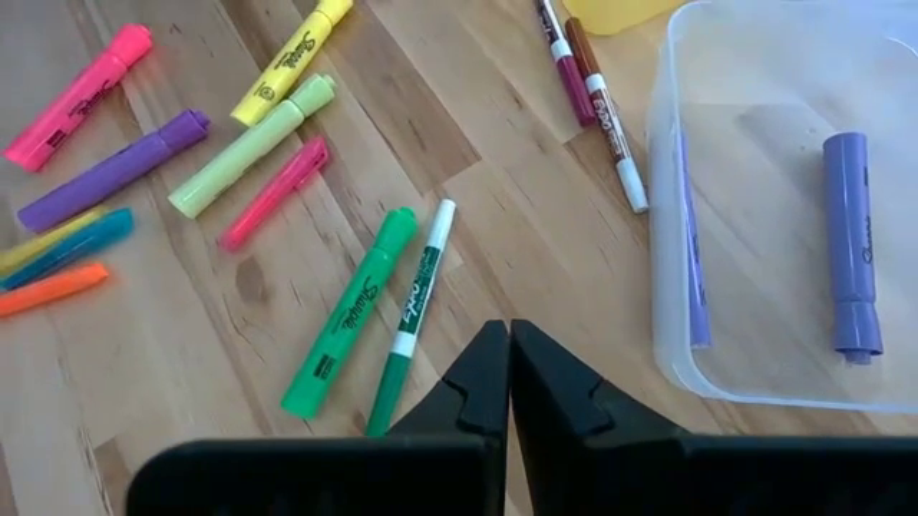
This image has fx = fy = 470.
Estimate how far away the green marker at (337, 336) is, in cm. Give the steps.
Actual span ≈ 12.0 cm
Opposite edges: (295, 413), (409, 208)
Apparent span = √((409 − 295)² + (413 − 208)²) = 235 px
Distance from the camera = focal length × actual span / apparent span = 470 × 12.0 / 235 = 24.0 cm
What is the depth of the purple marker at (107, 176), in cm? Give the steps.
Actual span ≈ 12.2 cm
Opposite edges: (26, 226), (206, 118)
Apparent span = √((206 − 26)² + (226 − 118)²) = 210 px
Distance from the camera = focal length × actual span / apparent span = 470 × 12.2 / 210 = 27.3 cm
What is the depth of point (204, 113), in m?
0.31
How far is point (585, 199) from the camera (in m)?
0.26
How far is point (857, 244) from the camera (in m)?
0.23
